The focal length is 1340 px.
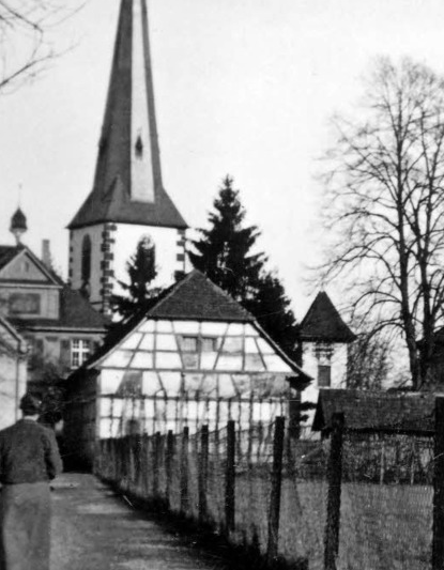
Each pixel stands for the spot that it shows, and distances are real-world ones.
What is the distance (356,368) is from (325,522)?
30.7 metres

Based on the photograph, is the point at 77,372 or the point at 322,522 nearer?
the point at 322,522

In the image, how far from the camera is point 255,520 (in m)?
12.6

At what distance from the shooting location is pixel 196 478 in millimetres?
16545

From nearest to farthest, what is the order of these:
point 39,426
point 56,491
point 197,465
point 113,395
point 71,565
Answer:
1. point 39,426
2. point 71,565
3. point 197,465
4. point 56,491
5. point 113,395

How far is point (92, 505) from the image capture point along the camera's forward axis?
74.1ft

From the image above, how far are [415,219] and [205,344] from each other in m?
13.7

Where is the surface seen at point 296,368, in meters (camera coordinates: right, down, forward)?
(2.87, 3.19, 51.41)

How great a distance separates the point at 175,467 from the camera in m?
18.5

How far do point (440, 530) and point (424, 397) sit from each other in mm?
34243

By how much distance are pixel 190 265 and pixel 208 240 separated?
9.56 meters

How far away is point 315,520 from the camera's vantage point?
10.7 m

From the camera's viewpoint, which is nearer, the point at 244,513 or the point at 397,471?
the point at 397,471

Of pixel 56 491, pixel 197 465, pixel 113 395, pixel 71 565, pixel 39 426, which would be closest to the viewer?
pixel 39 426

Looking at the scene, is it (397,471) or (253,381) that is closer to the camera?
(397,471)

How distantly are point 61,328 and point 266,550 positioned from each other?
64.6 metres

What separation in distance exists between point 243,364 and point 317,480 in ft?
132

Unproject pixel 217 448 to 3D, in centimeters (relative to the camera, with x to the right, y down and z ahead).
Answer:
(-5, 196, 1616)

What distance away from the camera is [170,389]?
166ft

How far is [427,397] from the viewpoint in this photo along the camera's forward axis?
4101 centimetres

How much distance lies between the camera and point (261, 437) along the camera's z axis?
14637 millimetres

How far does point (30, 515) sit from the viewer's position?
404 inches

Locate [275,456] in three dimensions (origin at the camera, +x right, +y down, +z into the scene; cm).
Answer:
(45, 144, 1136)
